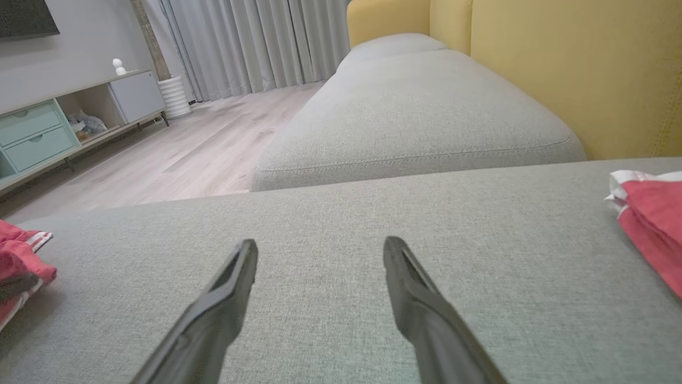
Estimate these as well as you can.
Q1. Please tell me the depth of the yellow backrest at (576, 51) as seen from the camera. Measure in cm. Tell me briefly.
A1. About 58.7 centimetres.

Q2. For this image, determine the depth of the point at (574, 21). Measure in cm. Tell me briefly.
A2. It's about 59.7 centimetres away.

Q3. Which sits closer to the camera, the point at (369, 333) or the low cabinet at (4, 140), in this frame? Tell me briefly.
A3. The closer one is the point at (369, 333).

Q4. Where along the depth axis is the point at (128, 157), counting from the camera? Measure in cm. Tell me briefly.
A4. It's about 208.6 centimetres away.

Q5. I need to know which is nearer the camera, the point at (397, 85) or the point at (427, 23). Tell me briefly.
A5. Closer: the point at (397, 85)

Q6. Is the point at (521, 256) less than 15 centimetres out from the lens? Reply YES or NO.
A6. NO

Q7. How far from the camera would you say the point at (146, 155) is? Measure in cm. Tell me briefly.
A7. Its depth is about 207.1 centimetres.

Q8. distance from the yellow backrest at (576, 51) to the low cabinet at (4, 140)? Measure in cm. Tell me briefly.
A8. About 239.9 centimetres apart.

